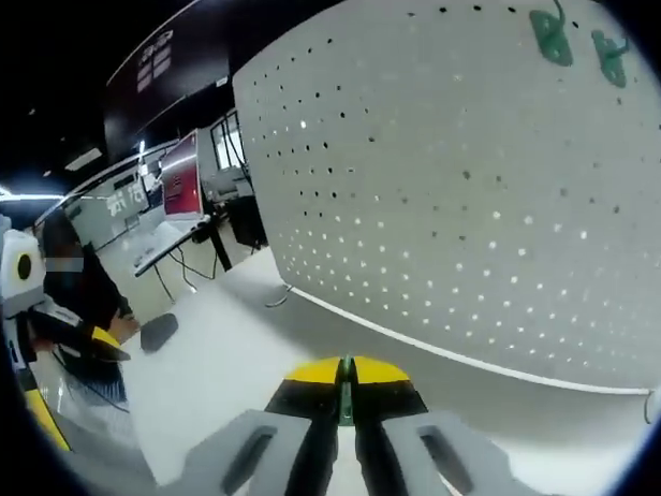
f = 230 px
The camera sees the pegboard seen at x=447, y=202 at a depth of 6.1 inches.
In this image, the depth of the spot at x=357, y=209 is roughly 8.6 inches.
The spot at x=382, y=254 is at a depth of 8.8 inches.
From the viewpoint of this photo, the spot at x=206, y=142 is 186.7 inches away.
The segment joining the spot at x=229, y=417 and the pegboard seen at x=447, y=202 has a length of 12.5 inches.
